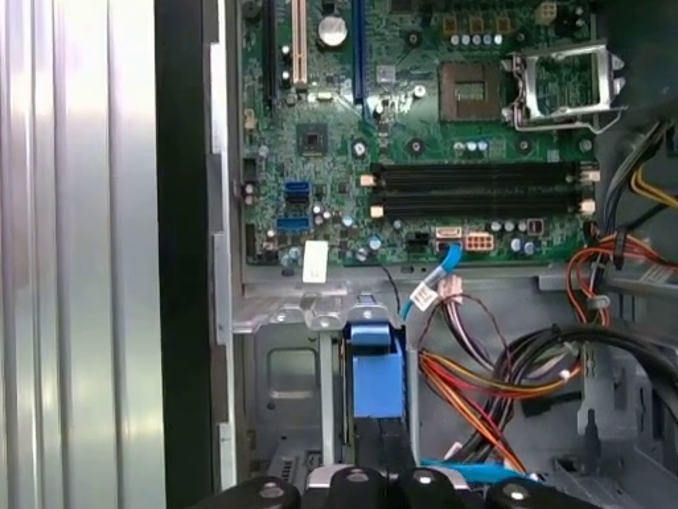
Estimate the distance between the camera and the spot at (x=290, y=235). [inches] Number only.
14.1
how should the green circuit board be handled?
Hold it by its edges and ground yourself first to avoid static damage.
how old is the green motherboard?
can't tell from the photo
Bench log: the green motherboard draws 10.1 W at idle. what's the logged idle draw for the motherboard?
10.1 W
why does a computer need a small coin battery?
It keeps the real-time clock running when the computer is unplugged.
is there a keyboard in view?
no, none in view
